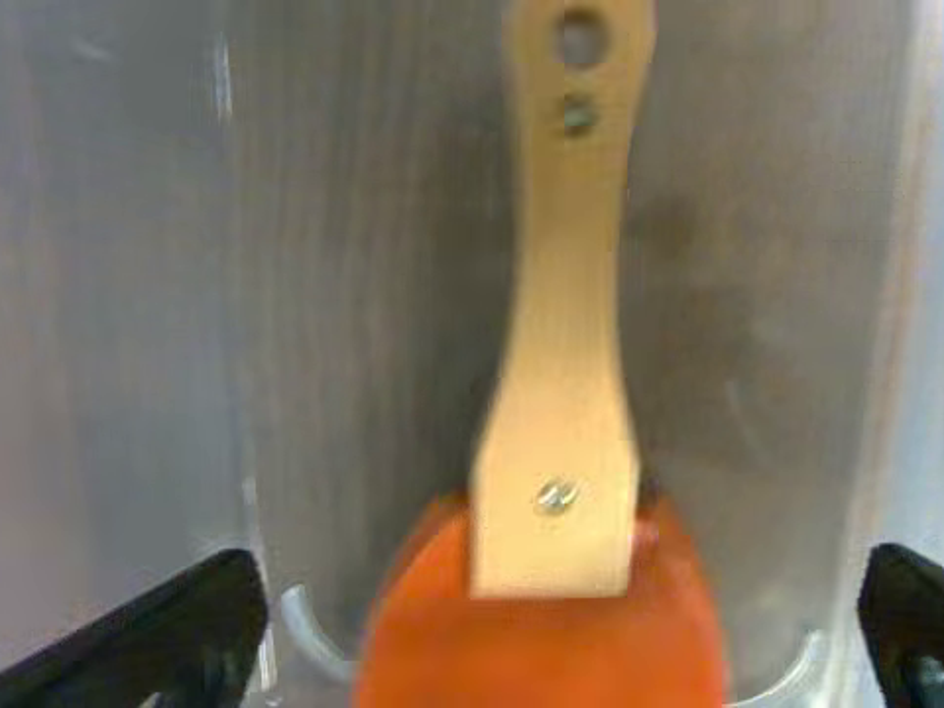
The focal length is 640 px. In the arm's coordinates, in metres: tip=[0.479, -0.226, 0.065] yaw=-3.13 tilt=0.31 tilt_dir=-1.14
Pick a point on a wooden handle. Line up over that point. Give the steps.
Wooden handle: pixel (557, 453)
Going straight down, the gripper lands at: (591, 465)
Offset right in the image ≈ -0.008 m
Offset up in the image ≈ 0.003 m
Image right, in the arm's axes = (cos(yaw), sin(yaw)) = (cos(-3.13), sin(-3.13)) = (-1.000, -0.012)
Image up, in the arm's axes = (-sin(yaw), cos(yaw)) = (0.012, -1.000)
Move = offset right × image right + offset up × image up = -0.008 × (-1.000, -0.012) + 0.003 × (0.012, -1.000) = (0.008, -0.003) m
Goal = tip + move = (0.479, -0.226) + (0.008, -0.003) = (0.487, -0.229) m
Length of the move = √(0.008² + (-0.003)²) = 0.009 m
Lined up before the move (within 0.02 m)? 0.009 < 0.02, so yes
